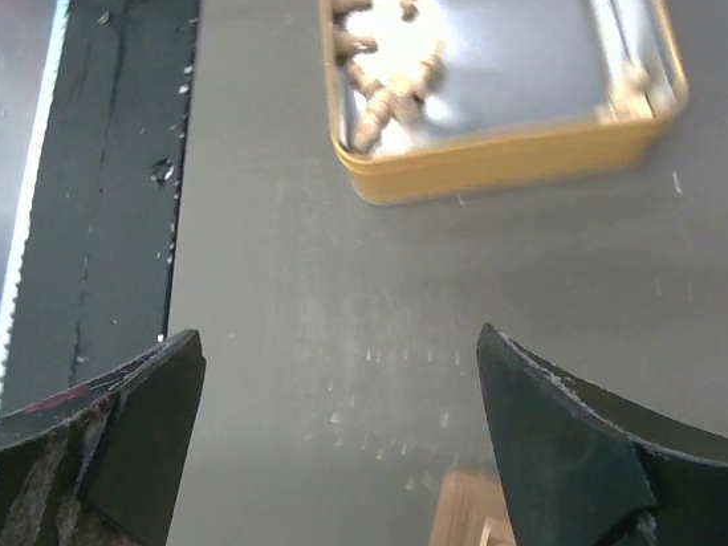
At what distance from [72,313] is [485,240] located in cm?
27.8

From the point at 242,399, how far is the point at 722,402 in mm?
265

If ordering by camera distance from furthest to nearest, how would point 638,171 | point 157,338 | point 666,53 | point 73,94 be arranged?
point 73,94
point 157,338
point 638,171
point 666,53

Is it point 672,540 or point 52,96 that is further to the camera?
point 52,96

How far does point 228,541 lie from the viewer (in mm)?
296

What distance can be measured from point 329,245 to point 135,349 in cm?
14.3

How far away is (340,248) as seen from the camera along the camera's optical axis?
1.086 ft

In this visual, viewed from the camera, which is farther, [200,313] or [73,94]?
[73,94]

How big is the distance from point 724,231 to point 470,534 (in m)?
0.217

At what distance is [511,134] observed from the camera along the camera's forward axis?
271 millimetres

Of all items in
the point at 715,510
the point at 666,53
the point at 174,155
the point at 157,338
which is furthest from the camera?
the point at 174,155

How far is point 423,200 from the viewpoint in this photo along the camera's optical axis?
329 mm

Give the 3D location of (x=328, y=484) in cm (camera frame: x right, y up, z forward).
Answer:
(-2.0, -12.1, 29.4)

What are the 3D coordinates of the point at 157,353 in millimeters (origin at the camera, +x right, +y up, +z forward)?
(-49, -19, 123)

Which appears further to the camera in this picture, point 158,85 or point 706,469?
point 158,85

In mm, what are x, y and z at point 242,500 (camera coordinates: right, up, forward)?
(-71, -133, 300)

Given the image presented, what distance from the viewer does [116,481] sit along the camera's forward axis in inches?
3.59

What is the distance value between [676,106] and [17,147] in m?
0.445

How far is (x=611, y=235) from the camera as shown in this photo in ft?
0.995

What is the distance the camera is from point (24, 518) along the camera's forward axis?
65mm

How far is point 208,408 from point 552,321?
21.2cm

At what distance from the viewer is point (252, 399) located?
0.315 metres

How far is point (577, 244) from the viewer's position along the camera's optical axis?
0.305 m
